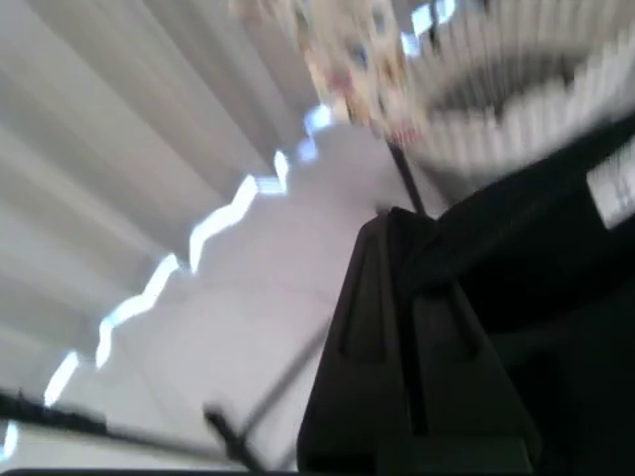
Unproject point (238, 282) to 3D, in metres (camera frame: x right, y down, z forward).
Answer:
(-0.237, 0.134, 1.344)

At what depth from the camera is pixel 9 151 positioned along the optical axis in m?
1.07

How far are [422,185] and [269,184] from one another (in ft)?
1.82

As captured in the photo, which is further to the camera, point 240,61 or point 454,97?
point 240,61

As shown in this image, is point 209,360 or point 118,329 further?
point 118,329

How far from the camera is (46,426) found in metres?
0.61

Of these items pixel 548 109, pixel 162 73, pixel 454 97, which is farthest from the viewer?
pixel 162 73

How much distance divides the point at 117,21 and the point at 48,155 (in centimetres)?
36.9

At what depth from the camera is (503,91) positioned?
1065mm

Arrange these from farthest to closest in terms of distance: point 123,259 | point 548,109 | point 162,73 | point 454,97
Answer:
point 123,259 → point 162,73 → point 454,97 → point 548,109

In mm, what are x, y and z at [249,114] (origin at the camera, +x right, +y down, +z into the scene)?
(-213, -394, 1395)

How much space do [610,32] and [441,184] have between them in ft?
1.48

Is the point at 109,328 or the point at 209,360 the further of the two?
the point at 109,328

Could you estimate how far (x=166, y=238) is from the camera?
4.649ft

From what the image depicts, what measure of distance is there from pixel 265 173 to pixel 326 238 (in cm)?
36.5

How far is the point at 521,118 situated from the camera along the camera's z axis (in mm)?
727

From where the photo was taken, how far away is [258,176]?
1.52 metres

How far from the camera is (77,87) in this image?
1.09 meters

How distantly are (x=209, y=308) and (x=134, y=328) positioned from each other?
0.912 ft

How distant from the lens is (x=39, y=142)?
3.592 feet

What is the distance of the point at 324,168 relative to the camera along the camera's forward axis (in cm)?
146.1

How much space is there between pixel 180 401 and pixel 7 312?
0.52m

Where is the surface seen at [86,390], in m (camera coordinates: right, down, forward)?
(-0.692, 0.461, 1.354)
